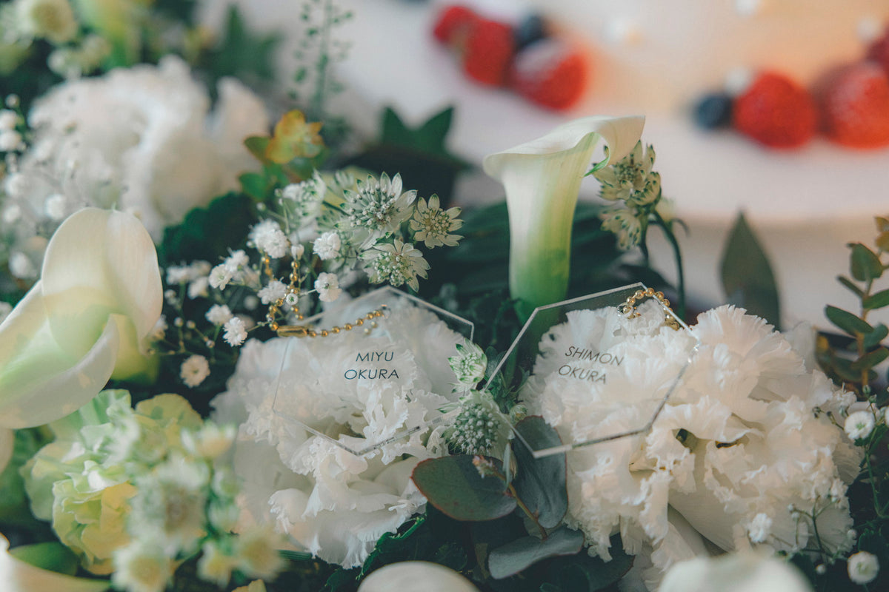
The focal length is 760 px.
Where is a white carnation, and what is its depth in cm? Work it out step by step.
Location: (341, 410)
Opposite edges: (277, 527), (413, 307)
Size in pixels = sqrt((413 - 277)^2 + (527 - 307)^2) = 259 px
True size: about 6.6 cm
Depth = focal length * true size / size in pixels = 760 * 6.6 / 259 = 19.4 cm
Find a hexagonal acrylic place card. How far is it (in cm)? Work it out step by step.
Location: (596, 366)
Opposite edges: (518, 402), (685, 325)
Size in pixels = sqrt((685 - 518)^2 + (402 - 325)^2) = 184 px
True size: about 4.4 cm
Depth = focal length * true size / size in pixels = 760 * 4.4 / 184 = 18.2 cm
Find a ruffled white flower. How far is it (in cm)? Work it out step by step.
Location: (695, 433)
Opposite edges: (530, 379), (850, 481)
Size in pixels = sqrt((850 - 530)^2 + (481 - 379)^2) = 336 px
True size: about 7.7 cm
Depth = focal length * true size / size in pixels = 760 * 7.7 / 336 = 17.4 cm
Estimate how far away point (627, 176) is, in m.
0.20
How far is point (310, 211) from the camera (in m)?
0.21
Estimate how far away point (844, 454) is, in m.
0.18
